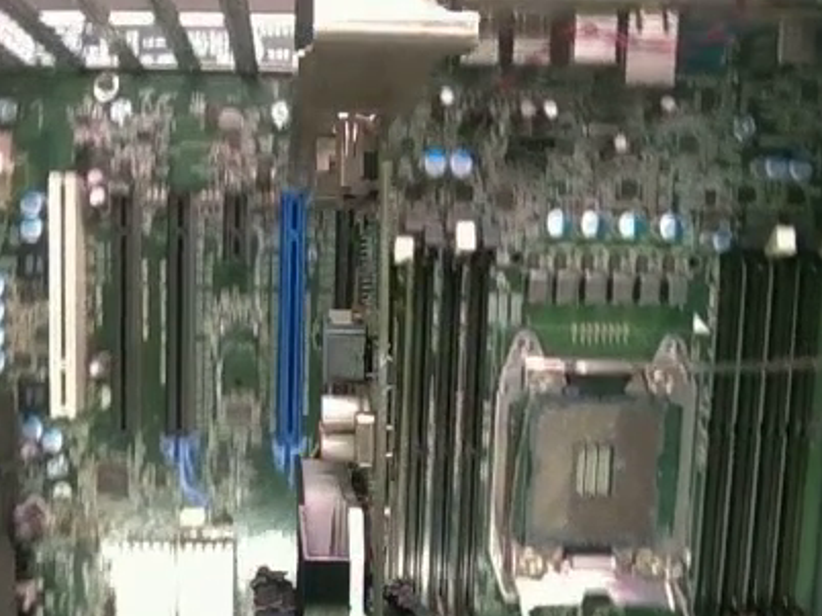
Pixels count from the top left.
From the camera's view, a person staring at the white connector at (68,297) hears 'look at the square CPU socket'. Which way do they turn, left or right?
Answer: Right.
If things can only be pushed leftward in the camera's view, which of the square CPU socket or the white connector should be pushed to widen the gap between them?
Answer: The white connector.
